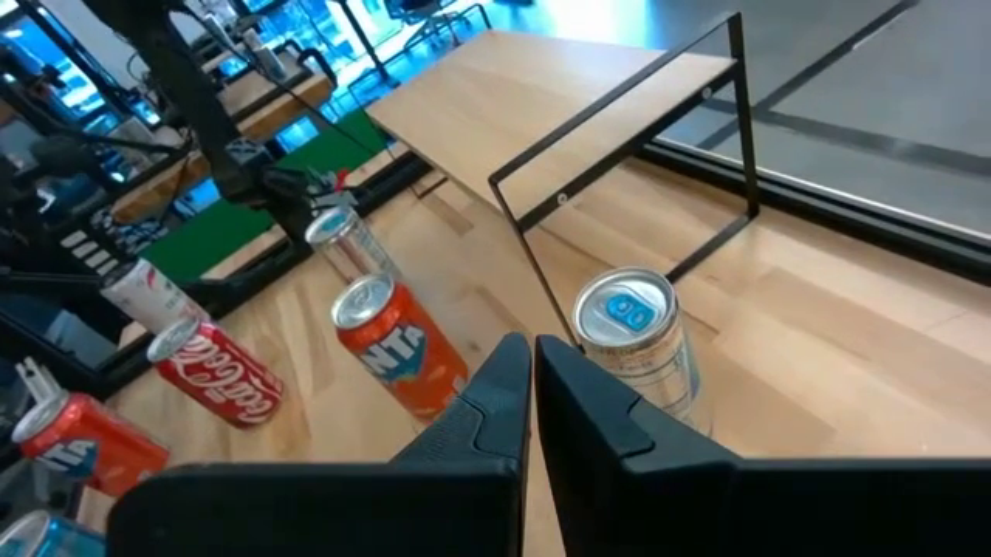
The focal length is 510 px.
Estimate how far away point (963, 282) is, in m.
0.322
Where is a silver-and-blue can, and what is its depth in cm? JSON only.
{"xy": [42, 534], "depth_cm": 32.3}
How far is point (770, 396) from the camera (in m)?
0.326
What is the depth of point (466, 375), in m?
0.441
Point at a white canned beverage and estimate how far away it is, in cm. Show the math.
Pixel: (143, 293)
Edges: (135, 321), (170, 280)
Size in the image = sqrt((170 - 135)^2 + (321 - 280)^2) = 54 px
Physical size: about 5.1 cm
Depth = focal length * physical size / size in the image = 510 * 5.1 / 54 = 48.2 cm
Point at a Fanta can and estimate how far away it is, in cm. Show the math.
Pixel: (390, 334)
Edges: (372, 371), (429, 315)
Size in the image = sqrt((429 - 372)^2 + (371 - 315)^2) = 80 px
Physical size: about 5.9 cm
Depth = focal length * physical size / size in the image = 510 * 5.9 / 80 = 37.6 cm
